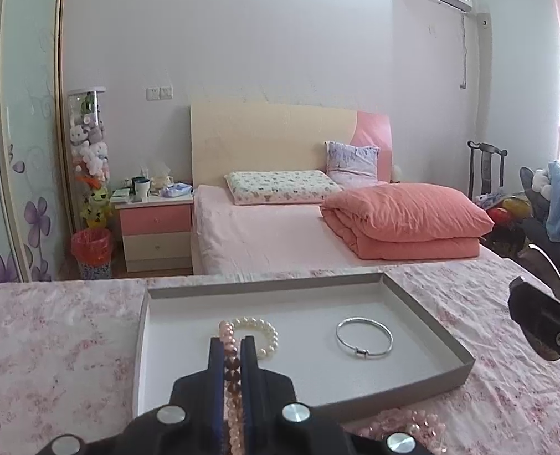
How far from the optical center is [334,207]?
164.8cm

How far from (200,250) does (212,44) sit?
143.8 centimetres

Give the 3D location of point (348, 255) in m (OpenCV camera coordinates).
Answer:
(0.281, 0.109, 1.377)

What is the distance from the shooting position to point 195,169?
2.157 m

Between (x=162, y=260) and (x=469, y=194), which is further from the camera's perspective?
(x=469, y=194)

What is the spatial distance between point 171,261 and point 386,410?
6.310ft

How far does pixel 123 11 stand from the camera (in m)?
1.753

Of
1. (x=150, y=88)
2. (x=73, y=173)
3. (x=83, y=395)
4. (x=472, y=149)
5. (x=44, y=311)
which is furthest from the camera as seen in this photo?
(x=472, y=149)

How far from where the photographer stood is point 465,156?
9.438 feet

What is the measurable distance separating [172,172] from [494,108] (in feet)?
9.420

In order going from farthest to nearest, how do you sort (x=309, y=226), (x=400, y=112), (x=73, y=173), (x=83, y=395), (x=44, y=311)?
1. (x=400, y=112)
2. (x=73, y=173)
3. (x=309, y=226)
4. (x=44, y=311)
5. (x=83, y=395)

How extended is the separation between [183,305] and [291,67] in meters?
2.199

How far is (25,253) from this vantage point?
1.294 m

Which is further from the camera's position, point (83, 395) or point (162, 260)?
point (162, 260)

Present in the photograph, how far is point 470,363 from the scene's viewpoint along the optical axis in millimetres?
283

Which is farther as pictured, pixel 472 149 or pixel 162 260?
pixel 472 149

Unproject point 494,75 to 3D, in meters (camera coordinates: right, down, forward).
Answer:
(2.047, -1.460, 2.491)

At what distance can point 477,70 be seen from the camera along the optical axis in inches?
103.70

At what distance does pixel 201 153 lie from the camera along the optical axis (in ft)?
7.044

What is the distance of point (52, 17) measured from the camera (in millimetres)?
1497

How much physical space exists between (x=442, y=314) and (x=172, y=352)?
14.10 inches

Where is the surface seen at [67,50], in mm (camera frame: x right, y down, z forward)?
(-1341, -1236, 1716)

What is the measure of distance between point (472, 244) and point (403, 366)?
1304mm
